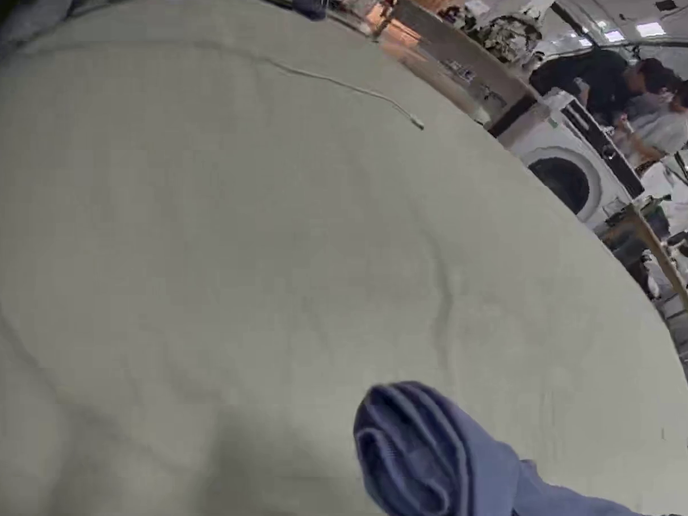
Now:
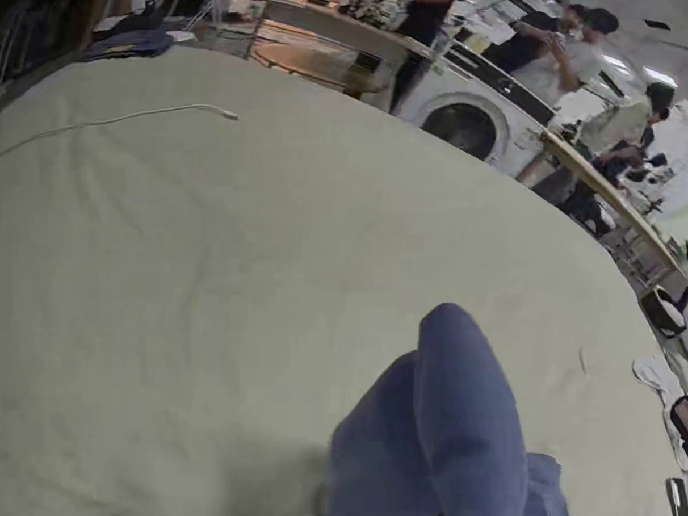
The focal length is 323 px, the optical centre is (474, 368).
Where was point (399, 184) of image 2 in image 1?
[550, 244]
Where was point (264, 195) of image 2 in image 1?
[471, 228]
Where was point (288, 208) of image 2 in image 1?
[492, 249]
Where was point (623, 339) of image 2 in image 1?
[681, 416]
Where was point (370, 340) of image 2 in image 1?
[562, 397]
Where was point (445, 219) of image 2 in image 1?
[583, 288]
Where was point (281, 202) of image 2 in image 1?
[486, 242]
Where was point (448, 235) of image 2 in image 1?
[587, 304]
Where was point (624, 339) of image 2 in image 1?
[682, 417]
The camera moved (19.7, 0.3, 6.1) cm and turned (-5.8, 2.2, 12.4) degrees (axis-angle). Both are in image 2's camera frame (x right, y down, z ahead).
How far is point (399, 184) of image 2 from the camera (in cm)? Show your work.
In image 1: (550, 244)
Lens distortion: too large to triangulate
Estimated depth: about 50.2 cm
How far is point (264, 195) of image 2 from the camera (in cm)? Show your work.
In image 1: (471, 228)
Lens distortion: too large to triangulate
Estimated depth: about 30.5 cm
